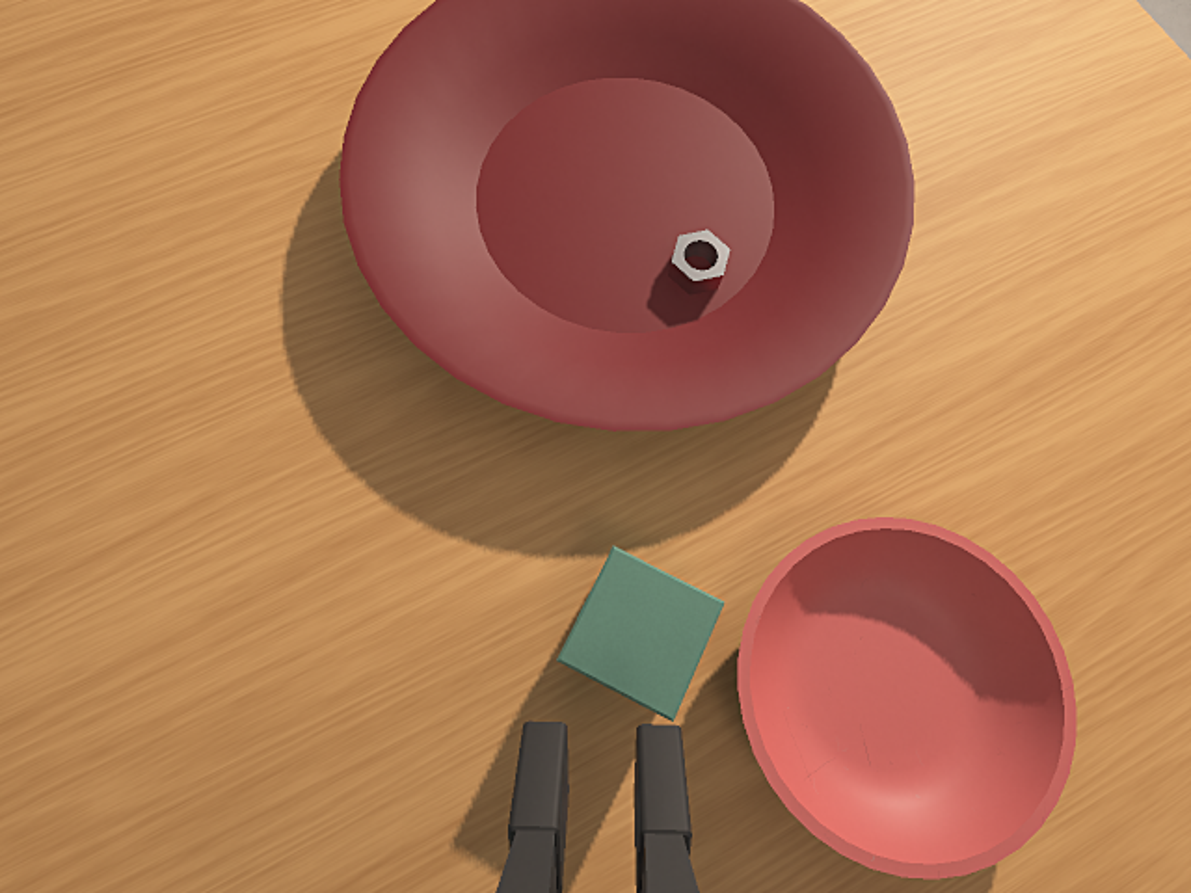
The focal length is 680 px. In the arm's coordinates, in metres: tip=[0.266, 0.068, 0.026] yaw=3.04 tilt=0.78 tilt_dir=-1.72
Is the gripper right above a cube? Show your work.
Cube: pixel (641, 633)
Going straight down, the gripper lands at: (593, 729)
Error right in the image ≈ 0.009 m
Error up in the image ≈ 0.024 m
Image right, in the arm's axes = (cos(yaw), sin(yaw)) = (cos(3.04), sin(3.04)) = (-0.995, 0.101)
Image up, in the arm's axes = (-sin(yaw), cos(yaw)) = (-0.101, -0.995)
Move = error right × image right + error up × image up = 0.009 × (-0.995, 0.101) + 0.024 × (-0.101, -0.995) = (-0.011, -0.023) m
New position = tip + move = (0.266, 0.068) + (-0.011, -0.023) = (0.255, 0.045) m
Distance to move = √((-0.011)² + (-0.023)²) = 0.025 m
Lined up (within 0.02 m)? 0.025 ≥ 0.02, so no
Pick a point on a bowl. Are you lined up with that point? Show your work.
Bowl: pixel (907, 698)
Going straight down, the gripper lands at: (593, 729)
Error right in the image ≈ 0.081 m
Error up in the image ≈ 0.009 m
Image right, in the arm's axes = (cos(yaw), sin(yaw)) = (cos(3.04), sin(3.04)) = (-0.995, 0.101)
Image up, in the arm's axes = (-sin(yaw), cos(yaw)) = (-0.101, -0.995)
Move = error right × image right + error up × image up = 0.081 × (-0.995, 0.101) + 0.009 × (-0.101, -0.995) = (-0.082, -0.001) m
New position = tip + move = (0.266, 0.068) + (-0.082, -0.001) = (0.184, 0.067) m
Distance to move = √((-0.082)² + (-0.001)²) = 0.082 m
Lined up (within 0.02 m)? 0.082 ≥ 0.02, so no
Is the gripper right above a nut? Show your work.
Nut: pixel (704, 250)
Going straight down, the gripper lands at: (593, 729)
Error right in the image ≈ 0.030 m
Error up in the image ≈ 0.139 m
Image right, in the arm's axes = (cos(yaw), sin(yaw)) = (cos(3.04), sin(3.04)) = (-0.995, 0.101)
Image up, in the arm's axes = (-sin(yaw), cos(yaw)) = (-0.101, -0.995)
Move = error right × image right + error up × image up = 0.030 × (-0.995, 0.101) + 0.139 × (-0.101, -0.995) = (-0.044, -0.135) m
New position = tip + move = (0.266, 0.068) + (-0.044, -0.135) = (0.222, -0.067) m
Distance to move = √((-0.044)² + (-0.135)²) = 0.142 m
Lined up (within 0.02 m)? 0.142 ≥ 0.02, so no
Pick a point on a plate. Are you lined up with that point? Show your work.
Plate: pixel (592, 185)
Going straight down, the gripper lands at: (593, 729)
Error right in the image ≈ -0.005 m
Error up in the image ≈ 0.164 m
Image right, in the arm's axes = (cos(yaw), sin(yaw)) = (cos(3.04), sin(3.04)) = (-0.995, 0.101)
Image up, in the arm's axes = (-sin(yaw), cos(yaw)) = (-0.101, -0.995)
Move = error right × image right + error up × image up = -0.005 × (-0.995, 0.101) + 0.164 × (-0.101, -0.995) = (-0.012, -0.164) m
New position = tip + move = (0.266, 0.068) + (-0.012, -0.164) = (0.254, -0.096) m
Distance to move = √((-0.012)² + (-0.164)²) = 0.164 m
Lined up (within 0.02 m)? 0.164 ≥ 0.02, so no
